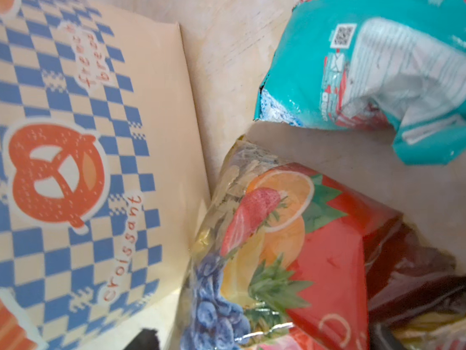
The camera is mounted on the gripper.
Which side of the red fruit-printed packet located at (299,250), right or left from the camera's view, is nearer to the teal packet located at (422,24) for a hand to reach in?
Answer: right
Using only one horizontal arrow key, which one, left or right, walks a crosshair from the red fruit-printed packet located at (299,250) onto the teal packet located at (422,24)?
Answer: right
